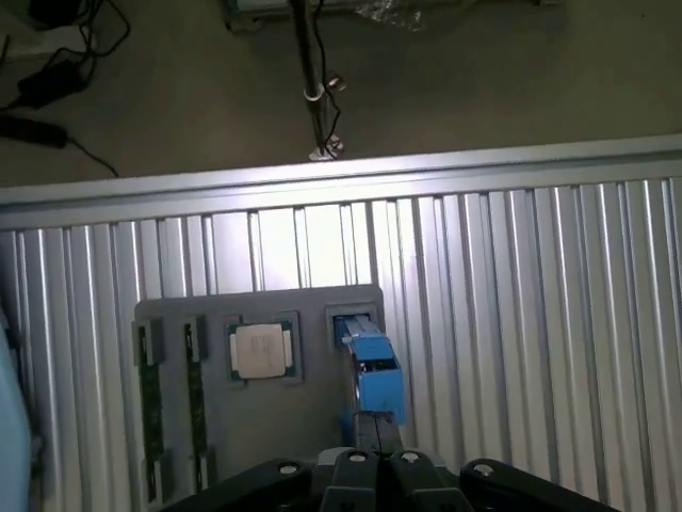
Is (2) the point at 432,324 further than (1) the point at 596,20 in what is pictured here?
No

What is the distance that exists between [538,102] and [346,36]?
1.899 ft

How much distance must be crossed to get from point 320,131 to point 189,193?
1.163ft

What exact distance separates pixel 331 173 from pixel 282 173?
0.137 ft

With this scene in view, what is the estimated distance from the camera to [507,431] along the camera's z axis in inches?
13.92

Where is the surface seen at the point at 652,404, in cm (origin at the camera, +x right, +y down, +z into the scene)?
(26.8, 12.3, 35.6)

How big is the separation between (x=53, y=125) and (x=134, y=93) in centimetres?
24.8

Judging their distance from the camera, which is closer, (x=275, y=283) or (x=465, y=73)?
(x=275, y=283)

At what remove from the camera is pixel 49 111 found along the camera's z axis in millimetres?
1192

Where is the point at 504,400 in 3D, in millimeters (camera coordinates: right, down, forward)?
(140, 119, 355)

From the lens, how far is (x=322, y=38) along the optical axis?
1188mm

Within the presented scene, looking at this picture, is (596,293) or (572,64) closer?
(596,293)

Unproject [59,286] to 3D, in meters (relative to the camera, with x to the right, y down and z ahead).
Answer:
(-0.238, 0.022, 0.352)

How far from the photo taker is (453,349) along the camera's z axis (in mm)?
357

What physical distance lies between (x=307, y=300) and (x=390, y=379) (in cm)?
16.3

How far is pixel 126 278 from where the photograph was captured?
353mm

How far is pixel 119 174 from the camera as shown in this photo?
1.187 m

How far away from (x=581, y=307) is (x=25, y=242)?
18.83 inches

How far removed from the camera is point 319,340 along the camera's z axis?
0.346 metres

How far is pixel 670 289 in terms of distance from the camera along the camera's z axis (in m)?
0.360

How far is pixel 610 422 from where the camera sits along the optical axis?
0.354m
